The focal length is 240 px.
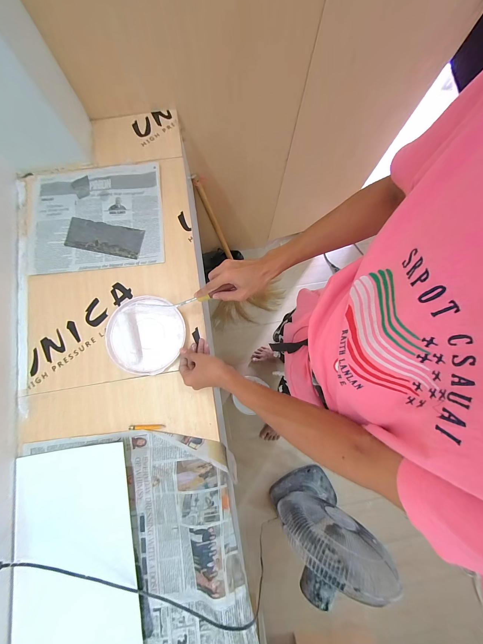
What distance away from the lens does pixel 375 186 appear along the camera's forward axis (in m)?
0.379

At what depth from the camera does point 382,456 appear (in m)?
0.282

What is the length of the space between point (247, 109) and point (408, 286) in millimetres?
838

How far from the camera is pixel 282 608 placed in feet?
3.745

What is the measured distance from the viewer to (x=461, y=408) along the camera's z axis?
0.615ft

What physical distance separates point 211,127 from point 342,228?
0.618m

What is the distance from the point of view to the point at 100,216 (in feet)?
1.949

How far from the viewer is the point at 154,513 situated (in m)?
0.474

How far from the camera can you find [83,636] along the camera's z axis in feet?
1.409

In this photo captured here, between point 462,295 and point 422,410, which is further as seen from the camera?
point 422,410

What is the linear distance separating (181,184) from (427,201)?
22.53 inches

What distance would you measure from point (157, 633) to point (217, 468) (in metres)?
0.310

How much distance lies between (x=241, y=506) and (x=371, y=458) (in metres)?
1.176

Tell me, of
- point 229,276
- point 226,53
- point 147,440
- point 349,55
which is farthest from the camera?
point 349,55

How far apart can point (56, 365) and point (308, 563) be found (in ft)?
3.001

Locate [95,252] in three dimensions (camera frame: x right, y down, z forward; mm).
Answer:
(-355, -166, 577)

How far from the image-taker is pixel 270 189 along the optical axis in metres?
1.091

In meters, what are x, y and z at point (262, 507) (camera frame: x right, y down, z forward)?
(0.099, 0.926, 1.171)

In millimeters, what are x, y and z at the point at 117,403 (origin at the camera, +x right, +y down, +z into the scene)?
(-273, 181, 517)

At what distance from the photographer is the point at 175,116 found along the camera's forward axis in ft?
2.146

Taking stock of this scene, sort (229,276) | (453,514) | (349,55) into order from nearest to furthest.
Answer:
(453,514), (229,276), (349,55)

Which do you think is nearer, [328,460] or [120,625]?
[328,460]

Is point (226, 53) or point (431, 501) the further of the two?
point (226, 53)
